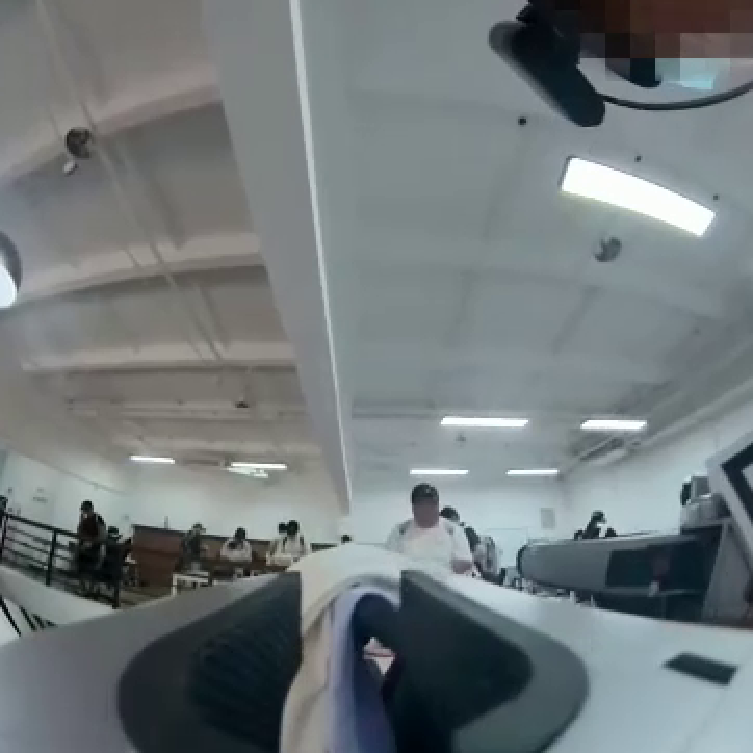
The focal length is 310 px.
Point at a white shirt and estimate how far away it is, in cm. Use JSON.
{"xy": [444, 543], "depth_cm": 185.3}
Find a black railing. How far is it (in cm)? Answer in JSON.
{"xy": [88, 577], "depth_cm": 404.7}
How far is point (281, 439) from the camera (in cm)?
625.8
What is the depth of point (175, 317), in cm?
359.7
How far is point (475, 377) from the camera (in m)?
4.68
